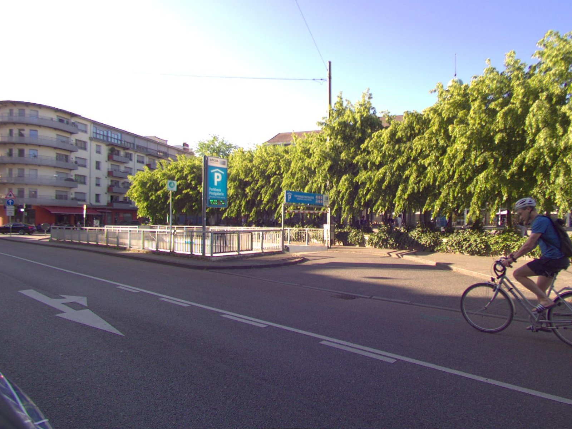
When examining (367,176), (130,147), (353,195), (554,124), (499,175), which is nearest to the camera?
(554,124)

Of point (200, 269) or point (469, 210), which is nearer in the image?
point (200, 269)

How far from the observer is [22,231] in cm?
4322

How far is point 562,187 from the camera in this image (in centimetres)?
1086

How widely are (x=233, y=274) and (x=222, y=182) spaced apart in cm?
493

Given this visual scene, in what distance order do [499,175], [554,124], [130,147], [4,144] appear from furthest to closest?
[130,147] → [4,144] → [499,175] → [554,124]

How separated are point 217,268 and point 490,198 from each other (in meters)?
10.7

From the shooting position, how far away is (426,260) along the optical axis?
42.3ft

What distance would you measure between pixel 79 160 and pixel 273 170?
47166 millimetres

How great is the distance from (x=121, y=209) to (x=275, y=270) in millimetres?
62260

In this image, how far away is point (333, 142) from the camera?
19.9m

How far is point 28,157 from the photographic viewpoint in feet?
173

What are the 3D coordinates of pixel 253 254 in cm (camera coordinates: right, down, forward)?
(-155, 189, 1743)

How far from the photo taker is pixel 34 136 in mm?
53596

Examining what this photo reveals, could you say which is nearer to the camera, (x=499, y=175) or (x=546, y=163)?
(x=546, y=163)

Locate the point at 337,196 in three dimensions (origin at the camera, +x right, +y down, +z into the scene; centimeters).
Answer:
(299, -99, 2040)

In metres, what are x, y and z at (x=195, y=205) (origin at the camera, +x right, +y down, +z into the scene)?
(-8.32, -0.80, 33.02)

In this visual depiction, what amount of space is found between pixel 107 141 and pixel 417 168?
63.2m

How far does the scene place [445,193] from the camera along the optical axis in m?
17.4

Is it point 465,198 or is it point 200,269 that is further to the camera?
point 465,198

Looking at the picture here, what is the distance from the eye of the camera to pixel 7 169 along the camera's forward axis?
52.6 metres

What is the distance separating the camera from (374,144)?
17.4 meters

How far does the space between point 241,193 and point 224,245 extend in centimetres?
1517
